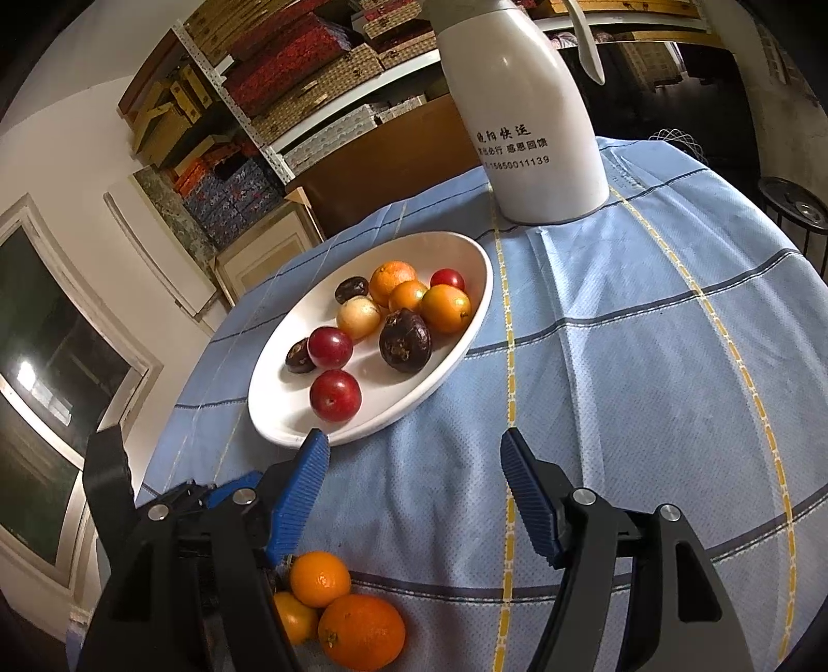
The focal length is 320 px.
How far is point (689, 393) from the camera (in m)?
0.130
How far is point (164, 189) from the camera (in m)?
1.077
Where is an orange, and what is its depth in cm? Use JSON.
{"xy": [320, 577], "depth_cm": 13.7}
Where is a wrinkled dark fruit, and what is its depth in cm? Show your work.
Pixel: (403, 337)
Endpoints: (393, 367), (419, 316)
Apparent span = sqrt((419 - 393)^2 + (367 - 316)^2) = 57 px
Physical span ≈ 4.2 cm
Distance from the camera = focal length * physical span / apparent span = 320 * 4.2 / 57 = 23.6 cm
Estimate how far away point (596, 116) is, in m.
0.714
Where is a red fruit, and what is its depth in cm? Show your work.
Pixel: (335, 393)
Endpoints: (335, 369), (335, 422)
Apparent span = 422 - 369 = 53 px
Physical span ≈ 3.7 cm
Distance from the camera = focal length * physical span / apparent span = 320 * 3.7 / 53 = 22.3 cm
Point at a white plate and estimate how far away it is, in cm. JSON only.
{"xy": [283, 416], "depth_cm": 26.7}
